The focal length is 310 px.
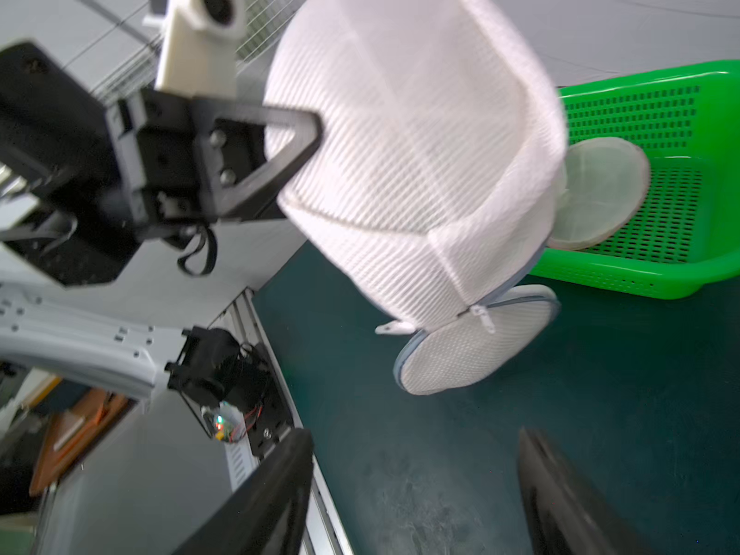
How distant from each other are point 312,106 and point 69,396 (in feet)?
4.07

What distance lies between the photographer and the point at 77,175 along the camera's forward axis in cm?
20.7

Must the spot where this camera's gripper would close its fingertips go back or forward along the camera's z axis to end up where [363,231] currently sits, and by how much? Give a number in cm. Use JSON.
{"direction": "forward", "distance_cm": 5.8}

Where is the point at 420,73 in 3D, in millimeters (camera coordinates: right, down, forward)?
(24, -90, 144)

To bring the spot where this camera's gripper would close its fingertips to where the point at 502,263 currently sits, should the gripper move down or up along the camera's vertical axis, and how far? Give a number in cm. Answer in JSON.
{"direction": "up", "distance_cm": 5.6}

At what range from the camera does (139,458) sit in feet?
2.19

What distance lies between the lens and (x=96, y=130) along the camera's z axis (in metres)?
0.21

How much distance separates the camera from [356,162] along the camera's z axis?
0.487ft

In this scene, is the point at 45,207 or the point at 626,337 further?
the point at 626,337

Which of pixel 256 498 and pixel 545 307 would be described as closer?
pixel 256 498

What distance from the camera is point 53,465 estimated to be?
0.86 m

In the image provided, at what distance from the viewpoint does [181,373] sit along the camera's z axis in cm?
45.2

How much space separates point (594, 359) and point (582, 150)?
0.871 feet

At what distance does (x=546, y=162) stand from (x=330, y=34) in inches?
4.74

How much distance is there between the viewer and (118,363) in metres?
0.45

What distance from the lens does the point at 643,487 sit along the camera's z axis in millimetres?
232

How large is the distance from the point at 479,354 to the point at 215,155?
8.85 inches

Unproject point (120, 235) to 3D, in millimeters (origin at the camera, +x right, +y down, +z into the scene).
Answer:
(-162, -26, 229)

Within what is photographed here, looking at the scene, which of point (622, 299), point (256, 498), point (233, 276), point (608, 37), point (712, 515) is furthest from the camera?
point (233, 276)

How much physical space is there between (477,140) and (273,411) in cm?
49.3

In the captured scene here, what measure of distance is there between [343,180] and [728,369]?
356 mm

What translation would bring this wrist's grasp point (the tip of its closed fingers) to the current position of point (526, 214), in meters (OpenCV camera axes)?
(0.069, -0.080, 0.059)

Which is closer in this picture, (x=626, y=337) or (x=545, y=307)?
(x=545, y=307)

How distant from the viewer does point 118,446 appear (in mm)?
740

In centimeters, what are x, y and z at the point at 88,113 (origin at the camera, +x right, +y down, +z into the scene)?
(-16.6, -9.2, 20.8)

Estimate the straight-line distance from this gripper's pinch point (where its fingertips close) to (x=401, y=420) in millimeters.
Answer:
318

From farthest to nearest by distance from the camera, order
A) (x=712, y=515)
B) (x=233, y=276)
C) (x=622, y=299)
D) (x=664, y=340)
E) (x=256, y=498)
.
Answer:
(x=233, y=276)
(x=622, y=299)
(x=664, y=340)
(x=712, y=515)
(x=256, y=498)
